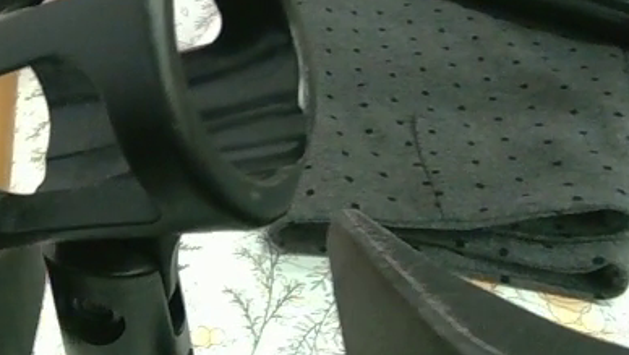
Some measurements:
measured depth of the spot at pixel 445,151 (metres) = 0.387
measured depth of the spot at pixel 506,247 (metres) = 0.346
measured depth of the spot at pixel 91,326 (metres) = 0.116
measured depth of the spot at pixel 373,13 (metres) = 0.496
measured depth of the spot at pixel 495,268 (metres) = 0.349
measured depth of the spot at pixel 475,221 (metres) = 0.337
